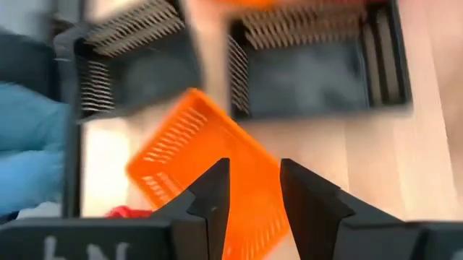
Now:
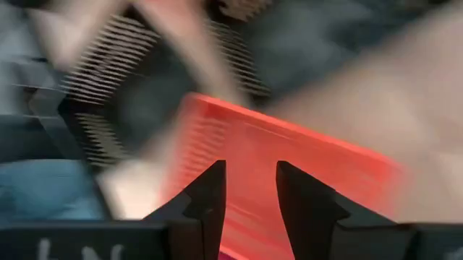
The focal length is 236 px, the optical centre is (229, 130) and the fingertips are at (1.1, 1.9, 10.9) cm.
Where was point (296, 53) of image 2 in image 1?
[289, 92]
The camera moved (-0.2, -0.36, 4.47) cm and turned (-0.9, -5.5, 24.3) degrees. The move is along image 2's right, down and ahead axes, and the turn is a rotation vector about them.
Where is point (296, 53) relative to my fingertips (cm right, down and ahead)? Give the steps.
Same point in image 1: (289, 92)
Lens distortion: small
With the camera's turn undone = (289, 92) rotated by (0.9, 5.5, -24.3) degrees = (291, 60)
Parallax in y = 60 - 53 = 7 px, too small to triangulate
Depth ≈ 22.0 cm
Right of the camera = (x - centre x) · depth / focal length = (296 - 229) · 22.0 / 236 = 6.2 cm
Down from the camera = (y - centre y) · depth / focal length = (53 - 130) · 22.0 / 236 = -7.2 cm
From the fingertips = (right, down, depth) - fingertips = (6.2, -7.2, 22.0) - (1.1, 1.9, 10.9) = (5.1, -9.1, 11.1) cm
Is that point where the fingertips would close? no
